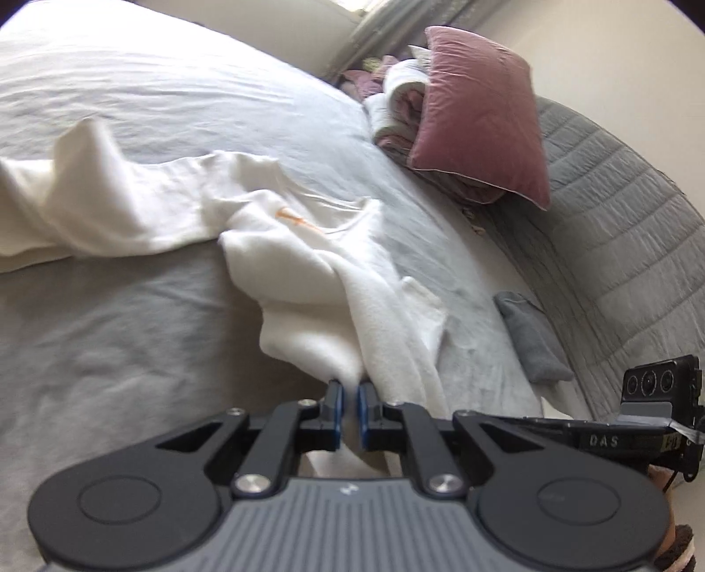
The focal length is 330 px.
For the point at [276, 49] versus the point at [526, 225], the deeper object is the point at [276, 49].
The segment joining the point at [600, 254] and the point at [190, 136] has a length of 979 millimeters.
Seen from the camera, the point at [111, 516] lies at a depth of 41 millimeters.
Weighing the point at [196, 380] against the point at [190, 136] for camera distance, the nearer is the point at [196, 380].
The point at [222, 403] sits 188 millimeters from the camera.
